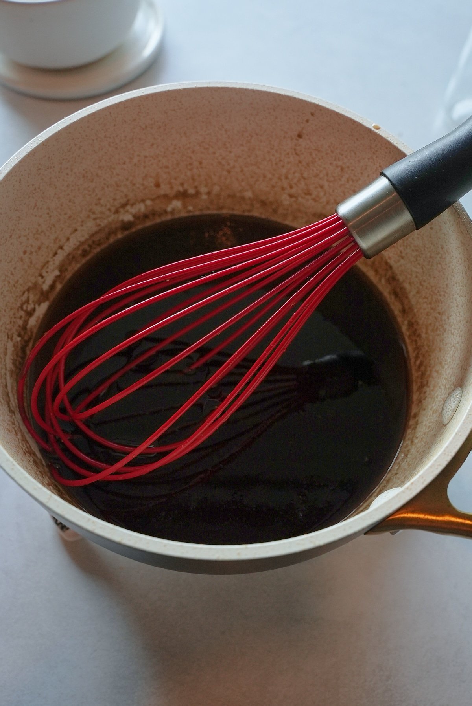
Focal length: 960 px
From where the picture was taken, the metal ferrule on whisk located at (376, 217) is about 35.7 centimetres away.
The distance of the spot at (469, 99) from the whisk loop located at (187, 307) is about 20.9 centimetres.
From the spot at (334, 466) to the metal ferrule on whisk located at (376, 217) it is 11.0 centimetres.
